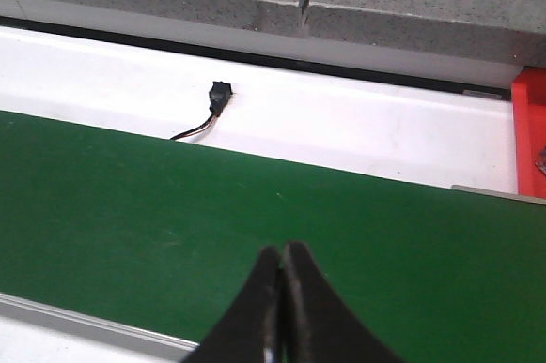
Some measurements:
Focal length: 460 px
To grab the red tray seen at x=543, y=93, do I steer left or right?
Right for the red tray.
Suppose you drive the end effector forward by 29 inches. Would you still come up short of the red tray?
no
